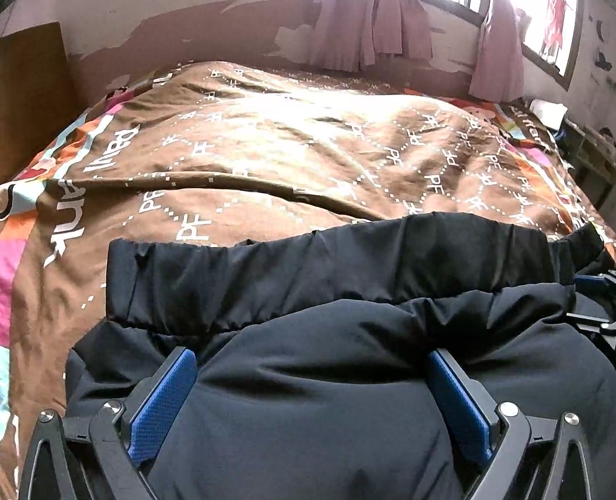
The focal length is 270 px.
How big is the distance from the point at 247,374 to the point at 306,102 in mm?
443

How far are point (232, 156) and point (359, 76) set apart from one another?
842mm

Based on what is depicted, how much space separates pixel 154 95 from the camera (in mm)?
510

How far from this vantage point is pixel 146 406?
0.210 ft

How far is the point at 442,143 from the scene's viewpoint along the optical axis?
39.9 cm

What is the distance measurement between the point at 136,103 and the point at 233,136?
441 mm

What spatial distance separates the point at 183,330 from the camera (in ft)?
0.410

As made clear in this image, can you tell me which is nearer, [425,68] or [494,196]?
[494,196]

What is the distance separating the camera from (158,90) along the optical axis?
20.43 inches

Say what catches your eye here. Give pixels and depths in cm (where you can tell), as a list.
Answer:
- black padded garment (328,416)
- brown quilt (306,152): 31.3 cm

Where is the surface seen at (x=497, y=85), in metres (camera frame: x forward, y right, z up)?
(0.868, 0.892, 0.813)

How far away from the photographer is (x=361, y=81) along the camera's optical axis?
789 mm

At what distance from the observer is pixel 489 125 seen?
31.89 inches

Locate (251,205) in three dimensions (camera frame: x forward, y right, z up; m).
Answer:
(0.226, -0.048, 0.039)

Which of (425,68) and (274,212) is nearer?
(274,212)

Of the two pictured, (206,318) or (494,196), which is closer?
(206,318)

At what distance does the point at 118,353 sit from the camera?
107mm

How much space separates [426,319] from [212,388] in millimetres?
108
